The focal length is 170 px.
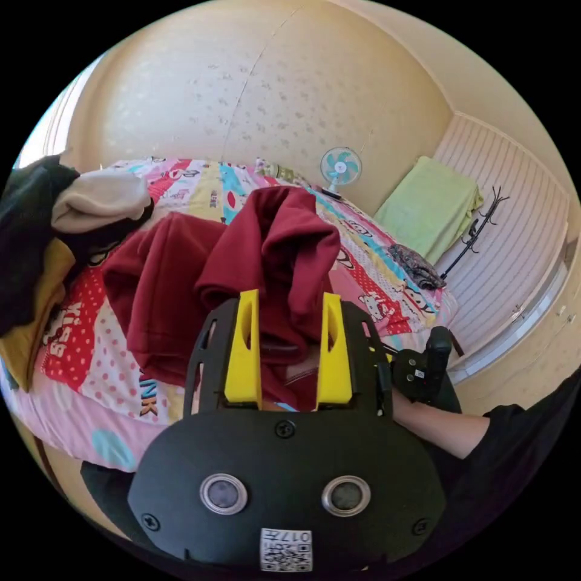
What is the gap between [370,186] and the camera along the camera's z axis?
1.987 m

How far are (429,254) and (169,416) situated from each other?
2842 mm

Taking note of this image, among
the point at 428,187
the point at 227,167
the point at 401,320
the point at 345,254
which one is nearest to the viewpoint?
the point at 401,320

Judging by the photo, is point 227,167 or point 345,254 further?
point 227,167

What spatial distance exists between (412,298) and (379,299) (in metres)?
0.265

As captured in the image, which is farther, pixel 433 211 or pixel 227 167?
pixel 433 211

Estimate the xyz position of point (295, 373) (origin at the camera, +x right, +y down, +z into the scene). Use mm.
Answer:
(2, 120, 257)

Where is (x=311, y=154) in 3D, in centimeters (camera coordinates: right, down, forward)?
(18.9, -155.3, 147.3)

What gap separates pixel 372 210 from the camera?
2331 millimetres

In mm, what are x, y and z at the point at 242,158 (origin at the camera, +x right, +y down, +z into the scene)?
(-506, -1356, 1304)

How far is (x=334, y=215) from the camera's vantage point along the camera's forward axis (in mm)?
1097

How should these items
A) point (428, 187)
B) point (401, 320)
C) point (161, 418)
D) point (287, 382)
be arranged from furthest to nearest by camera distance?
point (428, 187) → point (401, 320) → point (287, 382) → point (161, 418)

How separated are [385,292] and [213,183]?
39.19 inches

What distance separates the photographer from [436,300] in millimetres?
739

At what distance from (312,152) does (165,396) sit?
216.5cm

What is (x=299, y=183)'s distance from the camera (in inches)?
56.68

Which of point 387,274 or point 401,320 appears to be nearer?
point 401,320

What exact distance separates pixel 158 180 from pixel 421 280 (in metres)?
1.536

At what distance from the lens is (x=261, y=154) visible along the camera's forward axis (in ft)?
4.365

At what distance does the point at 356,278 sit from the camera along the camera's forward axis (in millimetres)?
564

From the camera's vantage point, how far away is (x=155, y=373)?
0.162 m

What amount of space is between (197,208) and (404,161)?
9.470 ft

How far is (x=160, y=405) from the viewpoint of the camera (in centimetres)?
14.7
